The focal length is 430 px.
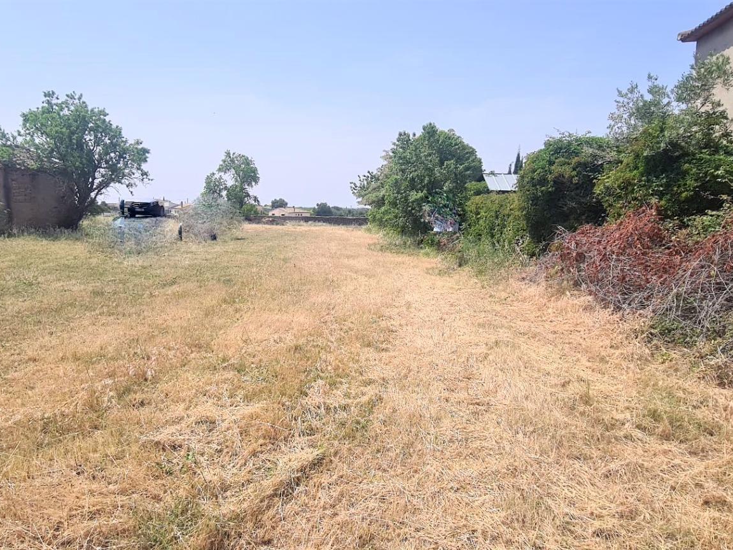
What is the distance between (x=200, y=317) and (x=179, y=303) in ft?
3.31

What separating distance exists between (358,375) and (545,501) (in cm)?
213

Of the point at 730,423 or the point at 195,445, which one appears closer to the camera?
the point at 195,445

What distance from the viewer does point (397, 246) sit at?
17.7 meters

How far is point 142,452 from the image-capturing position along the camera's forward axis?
9.08ft

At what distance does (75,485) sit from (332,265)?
32.3 ft

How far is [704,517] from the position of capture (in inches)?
101

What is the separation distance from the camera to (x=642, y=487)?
9.23 ft

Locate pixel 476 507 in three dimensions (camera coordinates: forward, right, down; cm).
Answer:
(258, 62, 135)

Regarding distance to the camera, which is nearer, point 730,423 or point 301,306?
point 730,423

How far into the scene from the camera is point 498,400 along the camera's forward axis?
398 centimetres

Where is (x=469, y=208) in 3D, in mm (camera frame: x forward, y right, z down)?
(14187, 3199, -2130)

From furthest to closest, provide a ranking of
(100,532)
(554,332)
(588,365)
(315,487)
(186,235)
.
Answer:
(186,235)
(554,332)
(588,365)
(315,487)
(100,532)

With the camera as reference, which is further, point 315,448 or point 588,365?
point 588,365

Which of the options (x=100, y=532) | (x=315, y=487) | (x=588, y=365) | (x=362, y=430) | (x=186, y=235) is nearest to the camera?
(x=100, y=532)

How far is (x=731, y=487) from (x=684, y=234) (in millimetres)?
4469

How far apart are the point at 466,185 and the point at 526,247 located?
675 cm

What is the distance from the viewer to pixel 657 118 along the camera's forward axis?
24.9ft

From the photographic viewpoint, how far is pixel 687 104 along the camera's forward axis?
300 inches

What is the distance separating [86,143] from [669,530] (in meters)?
22.2

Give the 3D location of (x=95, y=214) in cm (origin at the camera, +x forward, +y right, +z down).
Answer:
(2095, -1397, -307)

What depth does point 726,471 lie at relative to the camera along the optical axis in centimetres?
303

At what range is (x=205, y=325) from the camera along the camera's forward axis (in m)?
5.62
